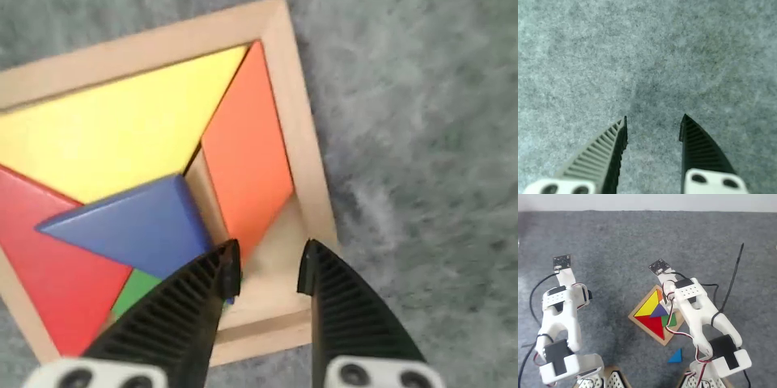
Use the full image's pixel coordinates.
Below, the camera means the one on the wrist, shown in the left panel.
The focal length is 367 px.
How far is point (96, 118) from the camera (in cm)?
12.0
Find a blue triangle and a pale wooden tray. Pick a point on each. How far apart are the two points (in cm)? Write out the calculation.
Blue triangle: at (137, 229), depth ≈ 12.5 cm
Pale wooden tray: at (305, 137), depth ≈ 12.2 cm
Offset across the image ≈ 6.5 cm
Depth offset = 12.5 − 12.2 = 0.3 cm
Distance = √(offset across the image² + depth offset²) = √(6.5² + 0.3²) = 6.5 cm
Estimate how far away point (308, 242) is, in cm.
13.0
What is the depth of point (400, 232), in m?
0.14
